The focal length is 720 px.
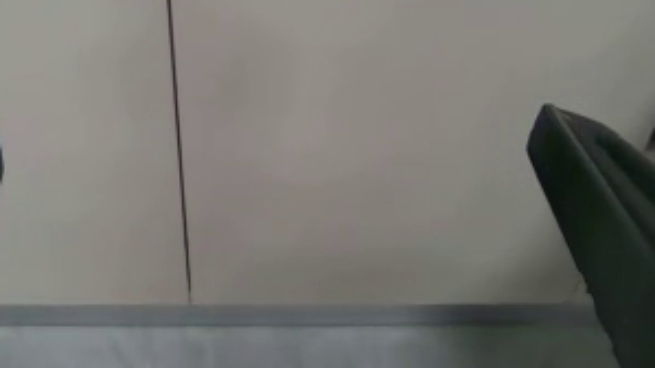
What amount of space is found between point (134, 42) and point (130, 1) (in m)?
0.037

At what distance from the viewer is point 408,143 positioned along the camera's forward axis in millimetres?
657

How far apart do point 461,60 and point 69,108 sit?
327mm

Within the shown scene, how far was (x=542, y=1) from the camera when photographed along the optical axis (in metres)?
0.568

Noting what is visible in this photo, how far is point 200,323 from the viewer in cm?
91.1

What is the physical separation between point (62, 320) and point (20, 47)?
0.461m

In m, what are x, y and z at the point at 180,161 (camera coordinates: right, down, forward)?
(-0.134, -0.021, 0.643)

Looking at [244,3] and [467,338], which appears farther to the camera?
[467,338]

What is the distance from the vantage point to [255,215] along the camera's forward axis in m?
0.702

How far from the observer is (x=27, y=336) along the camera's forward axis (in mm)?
876

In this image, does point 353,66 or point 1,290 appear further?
point 1,290

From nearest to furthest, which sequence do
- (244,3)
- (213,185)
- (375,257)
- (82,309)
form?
1. (244,3)
2. (213,185)
3. (375,257)
4. (82,309)

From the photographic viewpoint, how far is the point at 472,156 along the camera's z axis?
676mm

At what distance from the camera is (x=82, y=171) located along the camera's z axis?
636 mm

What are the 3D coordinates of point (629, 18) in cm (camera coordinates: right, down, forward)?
(23.0, -12.8, 58.9)

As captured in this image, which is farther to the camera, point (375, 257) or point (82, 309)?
point (82, 309)

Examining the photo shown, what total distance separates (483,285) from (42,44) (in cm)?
52.4

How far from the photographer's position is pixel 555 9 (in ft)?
1.890

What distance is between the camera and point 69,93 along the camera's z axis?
0.574 m

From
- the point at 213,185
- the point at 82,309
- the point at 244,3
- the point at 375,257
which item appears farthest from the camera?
the point at 82,309

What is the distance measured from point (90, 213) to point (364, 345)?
1.330ft

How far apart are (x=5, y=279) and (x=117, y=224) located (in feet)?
0.501

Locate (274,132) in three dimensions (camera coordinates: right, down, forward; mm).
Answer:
(-48, -45, 631)
